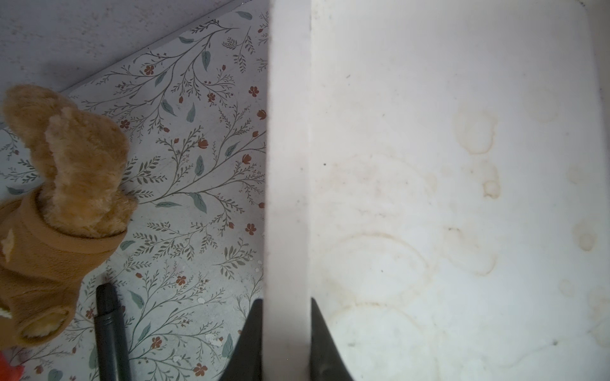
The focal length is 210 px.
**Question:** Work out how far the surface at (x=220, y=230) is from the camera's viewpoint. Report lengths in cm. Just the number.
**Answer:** 32.6

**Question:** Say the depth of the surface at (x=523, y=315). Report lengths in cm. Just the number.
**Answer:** 10.1

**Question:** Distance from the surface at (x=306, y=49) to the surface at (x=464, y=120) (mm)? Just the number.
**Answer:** 88

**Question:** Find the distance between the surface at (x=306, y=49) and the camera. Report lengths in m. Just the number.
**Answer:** 0.073

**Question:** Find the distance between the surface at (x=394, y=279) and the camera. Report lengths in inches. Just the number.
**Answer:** 4.0

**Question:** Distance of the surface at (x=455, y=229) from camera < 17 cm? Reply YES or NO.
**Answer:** YES

